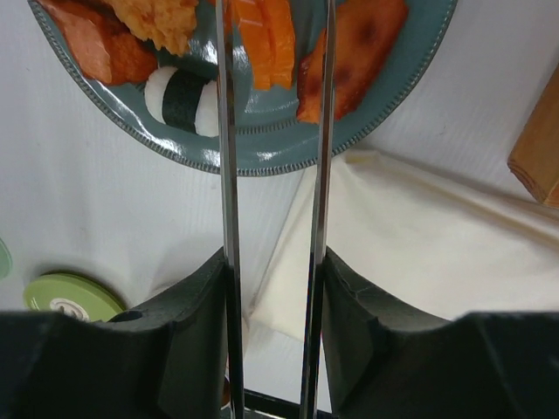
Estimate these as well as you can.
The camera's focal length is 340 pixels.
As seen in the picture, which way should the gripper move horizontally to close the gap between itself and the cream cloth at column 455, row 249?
Right
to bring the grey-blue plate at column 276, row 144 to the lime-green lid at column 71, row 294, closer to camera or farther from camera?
Farther
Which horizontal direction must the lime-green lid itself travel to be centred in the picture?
Right
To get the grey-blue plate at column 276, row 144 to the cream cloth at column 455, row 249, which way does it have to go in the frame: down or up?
Down
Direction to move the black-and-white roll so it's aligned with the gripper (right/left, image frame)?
Right
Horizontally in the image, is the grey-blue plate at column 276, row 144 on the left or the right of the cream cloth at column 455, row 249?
Left
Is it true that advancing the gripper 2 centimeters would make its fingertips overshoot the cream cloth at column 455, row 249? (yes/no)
No
